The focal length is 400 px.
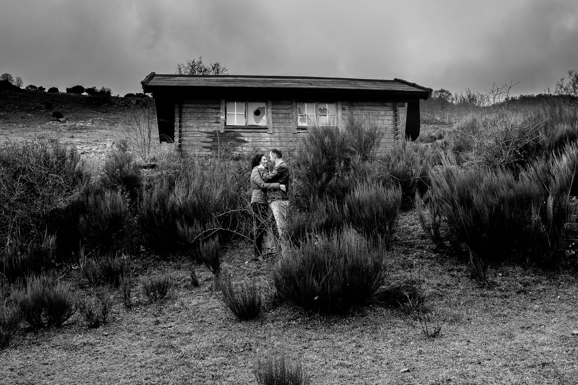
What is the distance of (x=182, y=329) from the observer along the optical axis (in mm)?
4949

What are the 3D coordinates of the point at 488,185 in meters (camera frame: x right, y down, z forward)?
(3.14, -0.12, 6.32)

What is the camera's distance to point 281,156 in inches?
272

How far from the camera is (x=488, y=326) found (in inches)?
175

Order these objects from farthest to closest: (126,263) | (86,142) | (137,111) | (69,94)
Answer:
(69,94) → (137,111) → (86,142) → (126,263)

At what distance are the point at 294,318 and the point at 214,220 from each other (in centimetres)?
328

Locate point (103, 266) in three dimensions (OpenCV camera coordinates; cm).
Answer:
(-309, 122, 667)

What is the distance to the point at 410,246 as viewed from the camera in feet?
21.3

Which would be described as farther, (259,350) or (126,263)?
(126,263)

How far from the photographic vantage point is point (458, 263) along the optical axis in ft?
19.3

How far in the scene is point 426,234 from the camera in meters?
6.72

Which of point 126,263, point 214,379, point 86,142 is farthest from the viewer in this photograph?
point 86,142

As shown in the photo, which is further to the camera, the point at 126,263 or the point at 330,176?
the point at 330,176

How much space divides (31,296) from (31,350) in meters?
0.89

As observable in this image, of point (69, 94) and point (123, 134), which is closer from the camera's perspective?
point (123, 134)

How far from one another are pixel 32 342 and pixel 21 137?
54.4 feet

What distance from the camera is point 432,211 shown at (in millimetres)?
6621

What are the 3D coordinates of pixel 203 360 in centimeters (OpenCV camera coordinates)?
(-89, 175, 419)

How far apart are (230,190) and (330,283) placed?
4304 millimetres

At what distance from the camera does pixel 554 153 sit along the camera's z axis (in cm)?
805

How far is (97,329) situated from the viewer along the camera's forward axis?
16.8 ft

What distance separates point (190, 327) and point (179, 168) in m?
7.22

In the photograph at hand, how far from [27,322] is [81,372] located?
5.85ft
